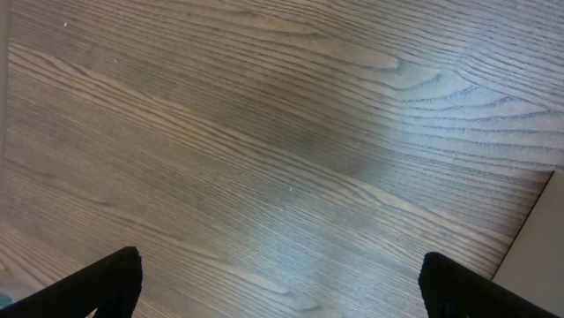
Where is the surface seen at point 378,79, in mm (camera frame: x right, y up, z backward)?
(91, 77, -273)

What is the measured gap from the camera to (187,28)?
1.015 ft

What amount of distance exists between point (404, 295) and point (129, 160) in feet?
1.206

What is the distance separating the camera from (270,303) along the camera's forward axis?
0.359 m

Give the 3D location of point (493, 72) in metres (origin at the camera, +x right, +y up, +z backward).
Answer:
(0.185, 0.077, -0.249)

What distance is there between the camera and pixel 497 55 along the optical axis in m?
0.245

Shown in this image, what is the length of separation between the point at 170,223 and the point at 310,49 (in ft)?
0.893

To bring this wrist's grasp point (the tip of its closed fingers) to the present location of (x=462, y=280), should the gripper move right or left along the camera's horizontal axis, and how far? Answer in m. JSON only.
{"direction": "right", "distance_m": 0.048}

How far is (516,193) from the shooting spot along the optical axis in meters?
0.264

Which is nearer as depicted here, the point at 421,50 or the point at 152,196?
the point at 421,50

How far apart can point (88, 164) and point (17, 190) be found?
152mm

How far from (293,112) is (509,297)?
0.828ft

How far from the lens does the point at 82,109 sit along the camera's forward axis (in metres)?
0.368

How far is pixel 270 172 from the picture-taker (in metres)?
0.321

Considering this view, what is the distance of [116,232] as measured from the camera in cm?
39.8

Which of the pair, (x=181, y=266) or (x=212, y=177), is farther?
(x=181, y=266)

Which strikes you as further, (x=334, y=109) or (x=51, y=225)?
(x=51, y=225)

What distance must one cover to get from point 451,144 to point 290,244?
0.199 m

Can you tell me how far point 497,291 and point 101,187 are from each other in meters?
0.438

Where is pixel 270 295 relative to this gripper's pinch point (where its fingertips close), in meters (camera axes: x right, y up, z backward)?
(-0.015, -0.135, -0.261)

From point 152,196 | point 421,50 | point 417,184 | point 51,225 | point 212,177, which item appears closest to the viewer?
point 421,50

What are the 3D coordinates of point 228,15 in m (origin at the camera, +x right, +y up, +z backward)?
(-0.056, 0.150, -0.295)

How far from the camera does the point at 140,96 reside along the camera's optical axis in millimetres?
342

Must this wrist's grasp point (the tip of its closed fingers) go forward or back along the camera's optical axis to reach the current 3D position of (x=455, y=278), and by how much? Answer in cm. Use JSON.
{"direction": "back", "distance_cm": 1.8}

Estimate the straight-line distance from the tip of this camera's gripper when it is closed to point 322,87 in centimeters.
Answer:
22.3

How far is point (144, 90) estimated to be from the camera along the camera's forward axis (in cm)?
33.9

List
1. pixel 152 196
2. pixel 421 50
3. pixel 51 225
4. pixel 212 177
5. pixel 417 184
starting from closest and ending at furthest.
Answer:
pixel 421 50 < pixel 417 184 < pixel 212 177 < pixel 152 196 < pixel 51 225
